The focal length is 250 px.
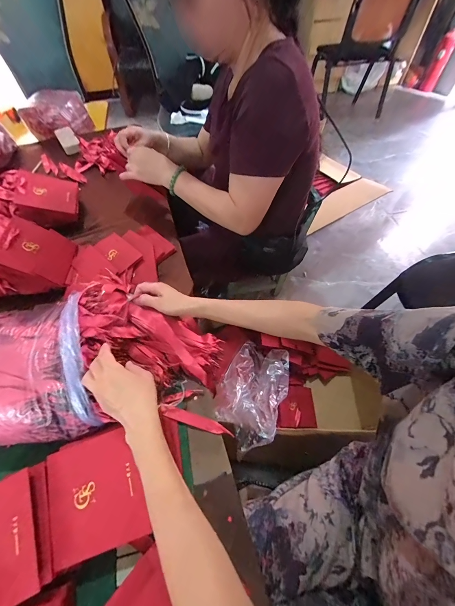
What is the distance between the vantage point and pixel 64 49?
1236mm

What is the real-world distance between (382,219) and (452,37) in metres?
1.323

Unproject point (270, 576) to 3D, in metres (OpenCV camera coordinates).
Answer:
(0.064, 0.410, 0.375)

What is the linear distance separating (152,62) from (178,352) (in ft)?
5.340

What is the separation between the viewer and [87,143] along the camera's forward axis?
3.121 ft

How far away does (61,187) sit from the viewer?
734mm

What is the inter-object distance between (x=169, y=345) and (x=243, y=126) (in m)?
0.525

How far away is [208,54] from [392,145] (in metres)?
1.692

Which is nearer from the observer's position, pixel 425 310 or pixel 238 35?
pixel 425 310

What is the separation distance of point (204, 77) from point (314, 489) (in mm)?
1759

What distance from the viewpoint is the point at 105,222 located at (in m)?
0.781

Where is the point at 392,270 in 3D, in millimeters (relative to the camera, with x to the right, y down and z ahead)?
(800, -159, 1212)

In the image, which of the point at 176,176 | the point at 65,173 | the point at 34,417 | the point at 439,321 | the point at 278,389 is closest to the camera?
the point at 439,321

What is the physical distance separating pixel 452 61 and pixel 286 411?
2569 mm

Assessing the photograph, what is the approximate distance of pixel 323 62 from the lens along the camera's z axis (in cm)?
178.9

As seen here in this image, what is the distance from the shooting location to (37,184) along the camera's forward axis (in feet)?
2.305

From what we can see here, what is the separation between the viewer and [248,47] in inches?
21.12

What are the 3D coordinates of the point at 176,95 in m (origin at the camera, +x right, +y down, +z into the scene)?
(-0.267, -1.092, 1.316)

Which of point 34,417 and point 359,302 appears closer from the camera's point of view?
point 34,417

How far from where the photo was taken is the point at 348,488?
0.465 metres

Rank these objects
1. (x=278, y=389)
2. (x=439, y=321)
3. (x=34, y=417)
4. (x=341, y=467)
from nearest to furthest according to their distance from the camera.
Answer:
(x=439, y=321)
(x=34, y=417)
(x=341, y=467)
(x=278, y=389)

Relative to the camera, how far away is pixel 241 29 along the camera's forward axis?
1.656 feet

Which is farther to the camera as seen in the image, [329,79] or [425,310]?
[329,79]
